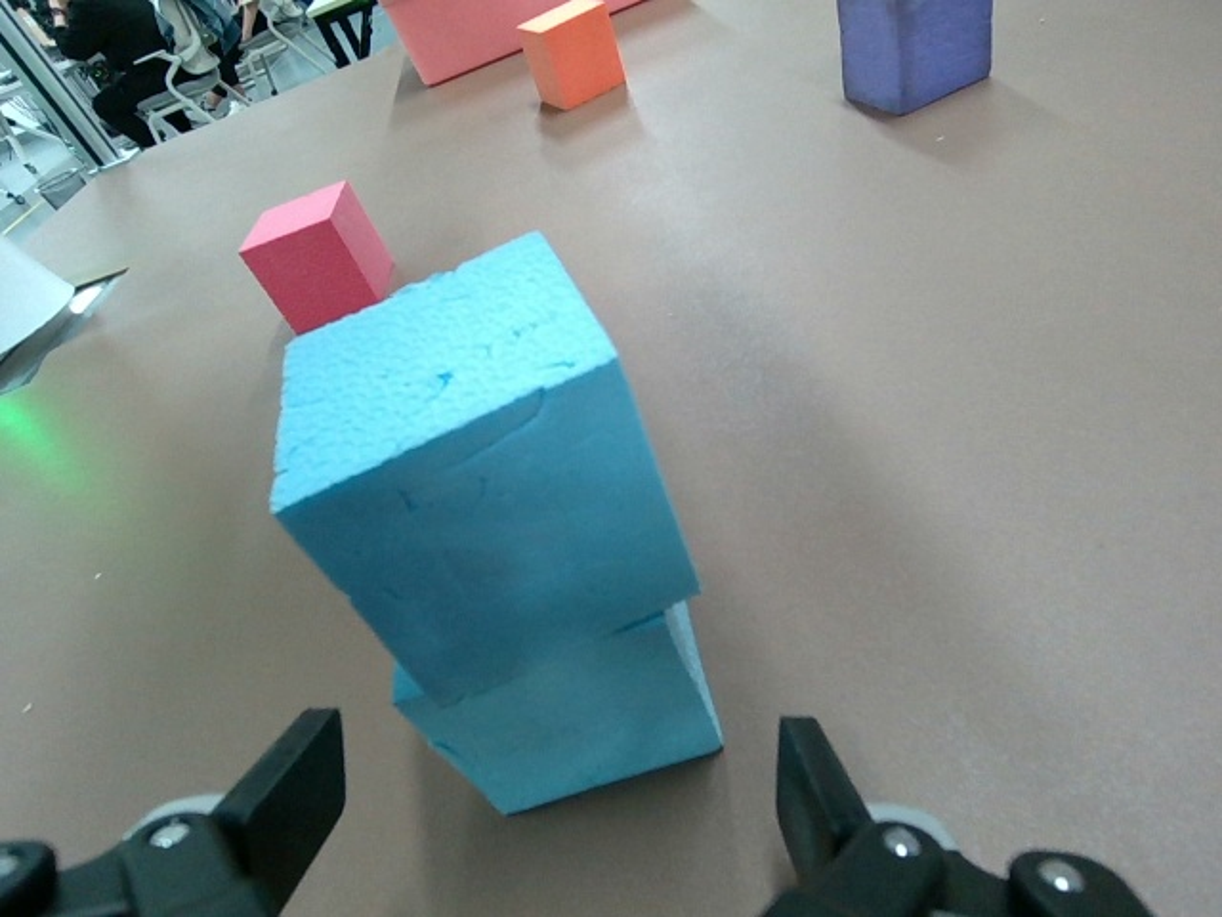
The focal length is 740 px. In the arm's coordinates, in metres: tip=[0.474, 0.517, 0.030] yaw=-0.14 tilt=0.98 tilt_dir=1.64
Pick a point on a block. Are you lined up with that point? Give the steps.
Block: at (316, 253)
Spot straight below the gripper: (567, 730)
Offset right in the picture ≈ -0.159 m
Offset up in the picture ≈ 0.315 m
Picture right, in the arm's axes = (cos(yaw), sin(yaw)) = (cos(-0.14), sin(-0.14)) = (0.990, -0.140)
Picture up, in the arm's axes = (-sin(yaw), cos(yaw)) = (0.140, 0.990)
Move = offset right · picture right + offset up · picture up = -0.159 · (0.990, -0.140) + 0.315 · (0.140, 0.990) = (-0.113, 0.334) m
Target = tip + move = (0.474, 0.517) + (-0.113, 0.334) = (0.361, 0.851) m
Length of the move = √((-0.113)² + 0.334²) = 0.353 m
Lined up (within 0.02 m)? 0.353 ≥ 0.02, so no
